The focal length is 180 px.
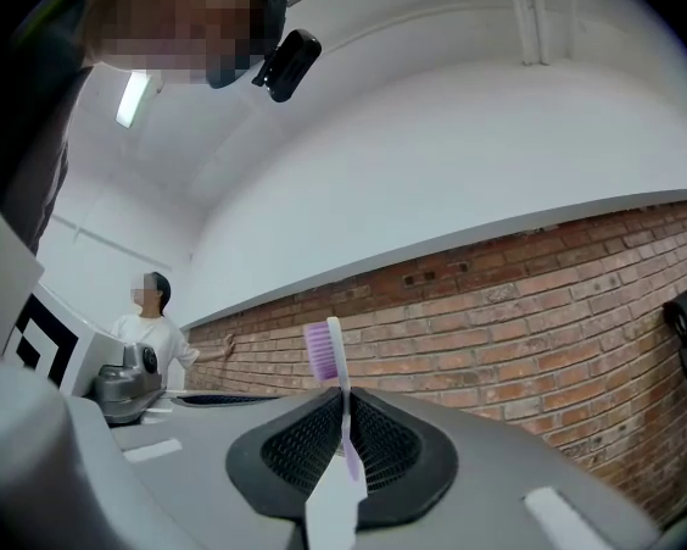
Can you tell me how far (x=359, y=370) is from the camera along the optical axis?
0.590 m

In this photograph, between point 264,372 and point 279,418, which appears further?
point 264,372

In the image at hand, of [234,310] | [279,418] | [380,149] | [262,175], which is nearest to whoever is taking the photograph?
[279,418]

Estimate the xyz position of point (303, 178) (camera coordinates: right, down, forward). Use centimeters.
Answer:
(-23.6, -57.8, 103.9)

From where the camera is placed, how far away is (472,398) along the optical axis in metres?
0.385

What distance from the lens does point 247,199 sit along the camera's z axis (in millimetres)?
1462

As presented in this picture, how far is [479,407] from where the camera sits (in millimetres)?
362

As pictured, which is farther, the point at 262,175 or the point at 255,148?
the point at 255,148

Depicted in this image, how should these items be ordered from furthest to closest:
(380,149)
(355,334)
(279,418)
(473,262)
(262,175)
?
(262,175) → (380,149) → (355,334) → (473,262) → (279,418)

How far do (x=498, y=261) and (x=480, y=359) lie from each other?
0.311m

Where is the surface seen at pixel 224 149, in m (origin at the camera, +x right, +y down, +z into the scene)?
(-1.310, -1.418, 1.661)

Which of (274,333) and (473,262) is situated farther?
(274,333)

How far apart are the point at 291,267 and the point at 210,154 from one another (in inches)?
82.71

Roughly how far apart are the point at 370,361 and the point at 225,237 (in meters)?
1.512

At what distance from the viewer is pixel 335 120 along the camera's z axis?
1226 millimetres

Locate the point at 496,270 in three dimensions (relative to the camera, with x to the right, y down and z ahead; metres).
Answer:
(0.481, -0.024, 0.482)

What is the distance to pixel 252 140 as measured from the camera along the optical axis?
5.333 ft

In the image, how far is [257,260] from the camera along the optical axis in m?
0.960

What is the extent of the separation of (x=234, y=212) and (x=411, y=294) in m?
1.679

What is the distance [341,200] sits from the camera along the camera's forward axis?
30.37 inches

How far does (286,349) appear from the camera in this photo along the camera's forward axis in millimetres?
796

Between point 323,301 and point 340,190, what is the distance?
0.503m

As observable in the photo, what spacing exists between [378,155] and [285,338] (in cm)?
96.1
